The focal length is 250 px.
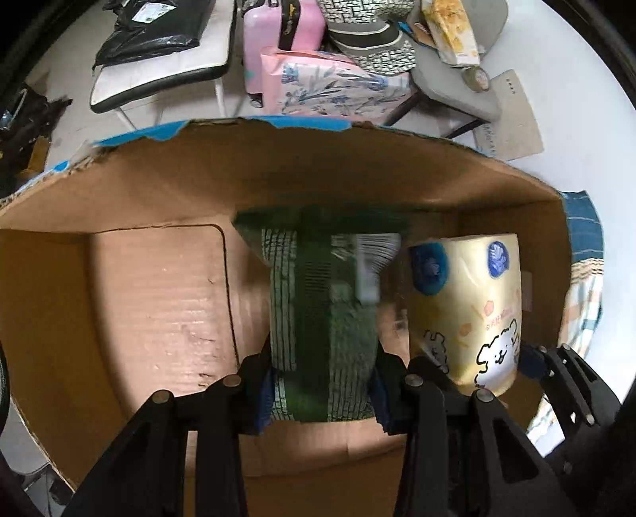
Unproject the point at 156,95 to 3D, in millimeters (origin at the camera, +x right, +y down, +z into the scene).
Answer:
(-641, -687, 664)

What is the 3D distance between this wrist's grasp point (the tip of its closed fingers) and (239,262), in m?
0.06

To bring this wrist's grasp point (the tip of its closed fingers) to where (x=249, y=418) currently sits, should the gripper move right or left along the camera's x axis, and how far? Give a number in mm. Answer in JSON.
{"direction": "left", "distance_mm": 21}

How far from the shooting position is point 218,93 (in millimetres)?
559

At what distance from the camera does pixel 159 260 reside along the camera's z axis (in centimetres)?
14.2

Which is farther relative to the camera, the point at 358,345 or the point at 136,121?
the point at 136,121

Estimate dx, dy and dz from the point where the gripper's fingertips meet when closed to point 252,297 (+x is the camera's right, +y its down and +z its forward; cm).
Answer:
(-4.0, -1.3, 2.7)

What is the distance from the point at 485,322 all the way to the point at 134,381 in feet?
0.78

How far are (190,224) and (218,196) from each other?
1.90 inches

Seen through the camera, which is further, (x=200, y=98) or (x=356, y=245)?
(x=200, y=98)

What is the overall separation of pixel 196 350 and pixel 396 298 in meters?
0.15

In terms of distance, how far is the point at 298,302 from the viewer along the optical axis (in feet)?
0.33

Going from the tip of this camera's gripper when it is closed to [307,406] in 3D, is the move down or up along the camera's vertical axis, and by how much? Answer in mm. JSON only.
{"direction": "down", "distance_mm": 29}

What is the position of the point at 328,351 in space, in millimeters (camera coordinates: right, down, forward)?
(6, 35, 96)

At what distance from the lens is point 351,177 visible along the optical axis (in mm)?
100

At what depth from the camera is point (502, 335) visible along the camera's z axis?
91 millimetres

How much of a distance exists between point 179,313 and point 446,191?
18.5cm

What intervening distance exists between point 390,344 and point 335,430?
0.303 ft

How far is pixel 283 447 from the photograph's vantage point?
172 mm

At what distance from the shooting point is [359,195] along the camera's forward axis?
128 millimetres

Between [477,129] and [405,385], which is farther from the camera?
[477,129]

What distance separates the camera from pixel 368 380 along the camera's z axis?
0.311 feet

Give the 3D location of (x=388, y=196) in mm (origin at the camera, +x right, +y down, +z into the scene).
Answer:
(42, -39, 132)

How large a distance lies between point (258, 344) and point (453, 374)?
0.12 meters

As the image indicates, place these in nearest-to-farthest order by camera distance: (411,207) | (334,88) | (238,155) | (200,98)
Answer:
(238,155), (411,207), (334,88), (200,98)

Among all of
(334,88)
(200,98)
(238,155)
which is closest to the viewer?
(238,155)

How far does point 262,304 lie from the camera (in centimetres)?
15.9
